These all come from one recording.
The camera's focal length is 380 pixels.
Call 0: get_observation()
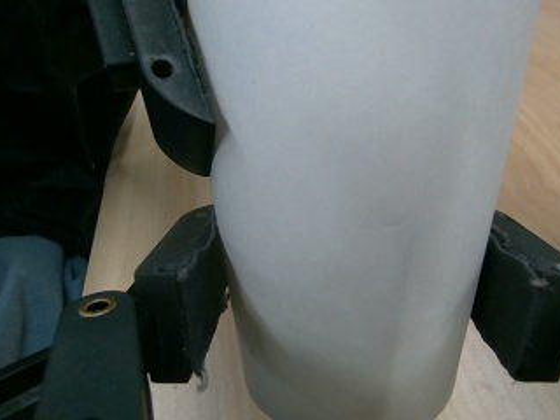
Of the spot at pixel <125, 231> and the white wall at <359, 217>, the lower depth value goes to the white wall at <359, 217>.
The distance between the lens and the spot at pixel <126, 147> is 0.37 m.
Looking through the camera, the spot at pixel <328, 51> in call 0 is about 0.05 m away.
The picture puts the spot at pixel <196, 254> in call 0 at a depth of 0.07 m.
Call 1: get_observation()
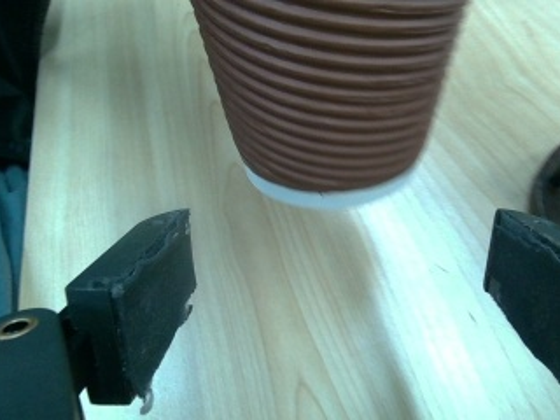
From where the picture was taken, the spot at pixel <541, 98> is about 0.22 m away.
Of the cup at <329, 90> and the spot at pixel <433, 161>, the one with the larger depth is the spot at pixel <433, 161>.
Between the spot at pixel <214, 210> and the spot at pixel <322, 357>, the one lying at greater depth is the spot at pixel <214, 210>.
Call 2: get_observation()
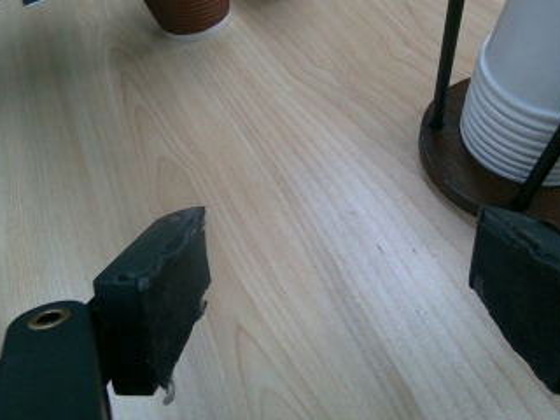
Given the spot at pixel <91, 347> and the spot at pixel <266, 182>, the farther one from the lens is the spot at pixel <266, 182>.
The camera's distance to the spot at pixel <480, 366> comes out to 0.15 m.
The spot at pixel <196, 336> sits 0.19 m from the camera.
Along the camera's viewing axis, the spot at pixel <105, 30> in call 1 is 0.33 m out.
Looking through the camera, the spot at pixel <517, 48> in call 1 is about 0.24 m away.
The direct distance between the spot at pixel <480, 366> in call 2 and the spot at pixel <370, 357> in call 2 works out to 0.05 m.
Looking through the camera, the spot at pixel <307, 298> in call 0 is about 0.07 m away.
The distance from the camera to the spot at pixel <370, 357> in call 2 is 0.17 m.
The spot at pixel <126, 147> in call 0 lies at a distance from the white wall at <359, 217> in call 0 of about 0.35 m.
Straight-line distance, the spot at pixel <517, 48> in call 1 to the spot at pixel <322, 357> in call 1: 0.24 m.
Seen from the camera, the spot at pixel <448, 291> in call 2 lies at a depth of 0.17 m.
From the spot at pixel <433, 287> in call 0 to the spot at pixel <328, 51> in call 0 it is 0.04 m.
